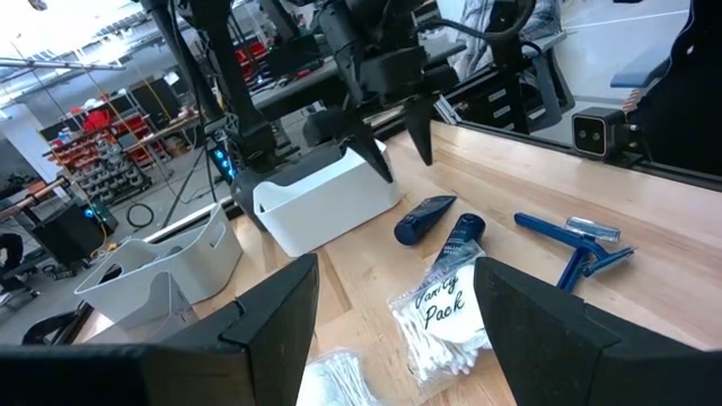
Distance of the spot at 690,209 from the lens in cm? The spot at 690,209 sits about 25.5 cm away.
Which of these is closer to the viewer: the spot at 463,319 or the spot at 538,170? I'd say the spot at 463,319.
Tell me the distance from the camera to the spot at 457,343. Use cm. Roughly 24.0 cm.
In this image, is the spot at 458,347 over 10 cm away from the camera? True or false? true
